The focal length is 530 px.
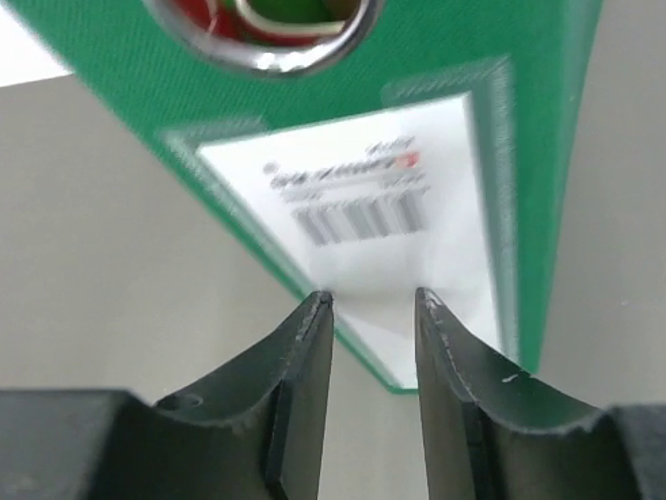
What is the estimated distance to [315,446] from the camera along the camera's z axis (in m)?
0.11

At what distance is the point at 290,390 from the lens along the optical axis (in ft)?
0.27

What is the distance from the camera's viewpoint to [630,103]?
0.965 ft

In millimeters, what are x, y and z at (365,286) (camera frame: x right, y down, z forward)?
(8, 9, 134)

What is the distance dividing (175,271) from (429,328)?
256 mm

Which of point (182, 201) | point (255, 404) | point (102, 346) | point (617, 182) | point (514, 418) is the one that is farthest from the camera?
point (182, 201)

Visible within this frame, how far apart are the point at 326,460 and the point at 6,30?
1.401ft

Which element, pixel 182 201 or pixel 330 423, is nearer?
pixel 330 423

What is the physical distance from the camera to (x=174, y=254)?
34.6 cm

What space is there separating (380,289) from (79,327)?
10.65 inches

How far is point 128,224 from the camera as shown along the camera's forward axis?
0.37 metres

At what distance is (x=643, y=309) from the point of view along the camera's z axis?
0.798 feet

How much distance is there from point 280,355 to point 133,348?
253mm

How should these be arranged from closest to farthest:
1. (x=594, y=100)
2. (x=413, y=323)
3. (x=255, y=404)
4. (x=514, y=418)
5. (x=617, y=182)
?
1. (x=514, y=418)
2. (x=255, y=404)
3. (x=413, y=323)
4. (x=617, y=182)
5. (x=594, y=100)

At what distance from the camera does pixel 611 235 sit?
10.39 inches

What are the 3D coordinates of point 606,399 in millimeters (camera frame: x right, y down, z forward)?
(123, 67, 232)

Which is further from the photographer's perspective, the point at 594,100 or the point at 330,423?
the point at 594,100

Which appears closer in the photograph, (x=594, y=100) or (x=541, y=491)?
(x=541, y=491)

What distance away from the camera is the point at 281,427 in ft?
0.24

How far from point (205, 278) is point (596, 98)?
0.26m

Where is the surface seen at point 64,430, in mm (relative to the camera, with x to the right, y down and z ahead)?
(-17, 11, 34)

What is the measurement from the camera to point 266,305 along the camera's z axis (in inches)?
12.13

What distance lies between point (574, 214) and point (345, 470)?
176 mm
